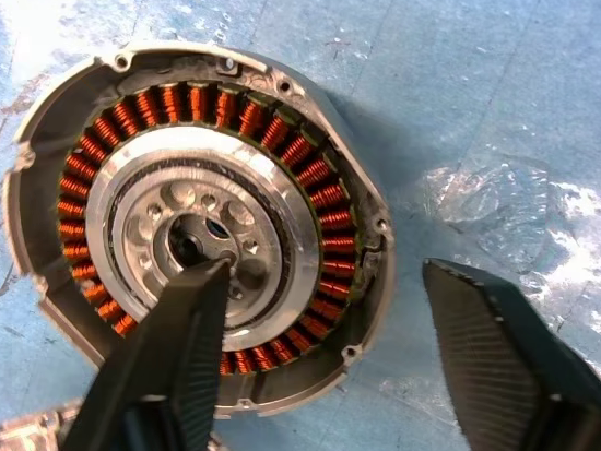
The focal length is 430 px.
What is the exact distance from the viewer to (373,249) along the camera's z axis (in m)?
0.107

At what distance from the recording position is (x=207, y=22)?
0.411 feet

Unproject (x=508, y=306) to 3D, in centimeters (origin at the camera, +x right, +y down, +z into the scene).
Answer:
(3.6, 1.4, 7.5)

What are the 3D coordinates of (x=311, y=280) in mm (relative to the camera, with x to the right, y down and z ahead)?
(3, 14, 106)

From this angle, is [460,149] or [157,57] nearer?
[157,57]

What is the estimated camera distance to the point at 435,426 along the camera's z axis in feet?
0.449

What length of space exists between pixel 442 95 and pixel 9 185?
116 millimetres

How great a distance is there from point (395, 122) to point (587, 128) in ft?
0.164

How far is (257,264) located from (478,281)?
5.2 centimetres

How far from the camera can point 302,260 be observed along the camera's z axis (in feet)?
0.344

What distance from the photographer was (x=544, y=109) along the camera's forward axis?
4.55 inches

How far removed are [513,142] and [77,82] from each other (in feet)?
0.367

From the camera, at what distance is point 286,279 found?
10.7 centimetres

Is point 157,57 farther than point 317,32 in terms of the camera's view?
No

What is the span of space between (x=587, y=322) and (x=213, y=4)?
0.141m

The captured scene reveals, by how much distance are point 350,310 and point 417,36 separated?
0.249 ft

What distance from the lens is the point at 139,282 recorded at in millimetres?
111

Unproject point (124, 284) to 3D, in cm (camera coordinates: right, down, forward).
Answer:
(-4.7, 1.6, 11.2)

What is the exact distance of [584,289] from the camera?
0.398 feet

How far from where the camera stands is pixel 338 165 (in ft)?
0.338
